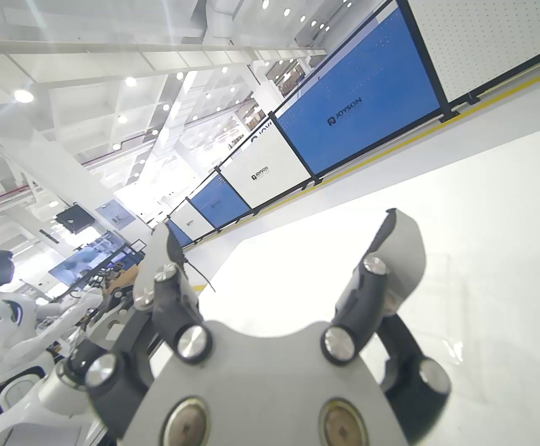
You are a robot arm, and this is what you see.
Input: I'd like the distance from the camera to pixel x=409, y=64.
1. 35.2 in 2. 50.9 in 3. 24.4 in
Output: 2.
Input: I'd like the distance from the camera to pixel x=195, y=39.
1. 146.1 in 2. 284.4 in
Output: 1.
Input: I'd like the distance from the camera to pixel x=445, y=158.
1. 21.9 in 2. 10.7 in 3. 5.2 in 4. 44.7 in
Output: 4.
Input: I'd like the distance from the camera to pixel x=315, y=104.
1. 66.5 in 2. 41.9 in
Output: 1.
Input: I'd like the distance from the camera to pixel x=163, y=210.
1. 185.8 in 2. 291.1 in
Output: 1.
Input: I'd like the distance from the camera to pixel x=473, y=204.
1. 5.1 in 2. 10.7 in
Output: 2.
